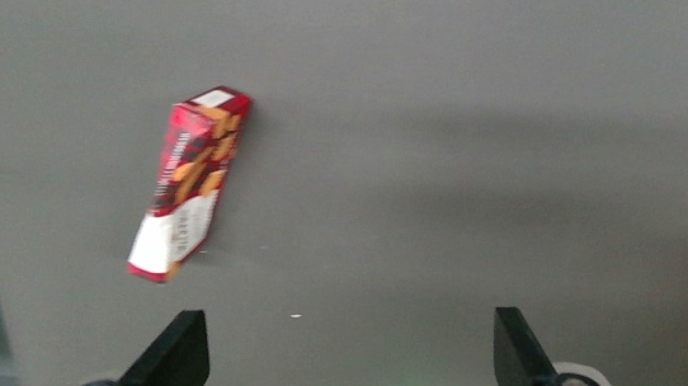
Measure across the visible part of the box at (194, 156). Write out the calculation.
Physical size ~ 22.5 cm
Opposite edges: (152, 280), (219, 87)
Apparent size = sqrt((219 - 152)**2 + (280 - 87)**2) = 204 px
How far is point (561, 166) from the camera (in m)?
0.569
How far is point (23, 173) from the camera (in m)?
0.629
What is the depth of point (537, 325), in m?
0.640
